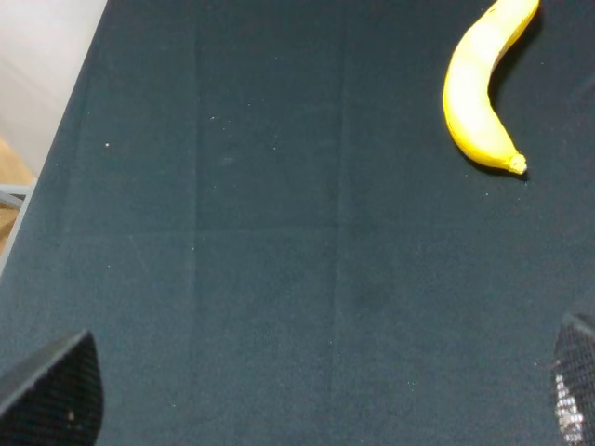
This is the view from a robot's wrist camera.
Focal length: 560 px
What's the distance from my viewpoint to the spot at (227,153)?
(A) 27.0 centimetres
(B) 109.2 centimetres
(C) 68.6 centimetres
(D) 43.0 centimetres
(D) 43.0 centimetres
Of the two, the spot at (340,250) and the spot at (548,60), which is closest to the camera?
(A) the spot at (340,250)
(B) the spot at (548,60)
(A) the spot at (340,250)
Between the spot at (242,357) and the spot at (235,59), what's closest to the camera?
(A) the spot at (242,357)
(B) the spot at (235,59)
(A) the spot at (242,357)
Estimate the camera's range to the spot at (459,329).
(A) 17.8 centimetres
(B) 35.1 centimetres
(B) 35.1 centimetres
How far is the spot at (242,357) located from the spot at (340,250)?
(A) 16.0 centimetres
(B) 5.8 centimetres
(C) 3.5 centimetres
(D) 9.6 centimetres
(D) 9.6 centimetres
What's the spatial distance between the spot at (235,59) and the spot at (548,60)?
(A) 25.7 centimetres
(B) 13.1 centimetres
(C) 50.7 centimetres
(D) 6.6 centimetres
(A) 25.7 centimetres
The spot at (313,378) — depth?
(A) 69.7 centimetres
(B) 33.9 centimetres
(C) 143.4 centimetres
(B) 33.9 centimetres
Quick check: how far is the spot at (227,153) from the spot at (313,378)?
(A) 9.1 centimetres
(B) 18.3 centimetres
(B) 18.3 centimetres
